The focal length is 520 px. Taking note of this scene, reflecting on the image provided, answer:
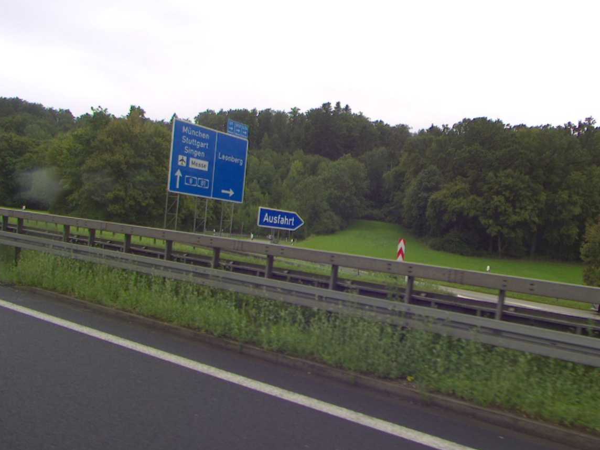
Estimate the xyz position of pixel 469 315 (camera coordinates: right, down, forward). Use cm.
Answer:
(236, 122, 697)

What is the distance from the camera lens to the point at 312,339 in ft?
24.3

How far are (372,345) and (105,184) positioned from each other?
46763 millimetres

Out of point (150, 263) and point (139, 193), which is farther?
point (139, 193)

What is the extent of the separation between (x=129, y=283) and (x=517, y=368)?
757 cm

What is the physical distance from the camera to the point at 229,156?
34261mm

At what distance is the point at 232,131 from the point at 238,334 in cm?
2777

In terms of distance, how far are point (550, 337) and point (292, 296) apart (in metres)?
3.85

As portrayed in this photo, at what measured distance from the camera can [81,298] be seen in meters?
10.4

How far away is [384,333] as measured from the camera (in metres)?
7.24

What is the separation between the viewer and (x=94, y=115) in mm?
54713

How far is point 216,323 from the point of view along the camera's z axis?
8.29 metres

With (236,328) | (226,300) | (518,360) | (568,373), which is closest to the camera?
(568,373)

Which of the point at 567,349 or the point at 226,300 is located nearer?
the point at 567,349

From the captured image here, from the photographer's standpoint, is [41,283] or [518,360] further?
[41,283]

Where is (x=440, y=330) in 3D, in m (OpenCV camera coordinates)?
(1.82, 1.32, 6.50)

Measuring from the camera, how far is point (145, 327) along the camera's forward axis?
8856 millimetres

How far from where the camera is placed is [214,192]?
110ft

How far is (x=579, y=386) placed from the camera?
533 cm

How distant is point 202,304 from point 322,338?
274 cm

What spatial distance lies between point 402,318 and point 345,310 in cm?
93

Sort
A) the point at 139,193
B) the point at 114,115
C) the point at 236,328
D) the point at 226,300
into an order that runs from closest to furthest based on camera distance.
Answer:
the point at 236,328, the point at 226,300, the point at 139,193, the point at 114,115

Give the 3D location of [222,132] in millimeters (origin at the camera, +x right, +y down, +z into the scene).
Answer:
(-4813, -5550, 33713)
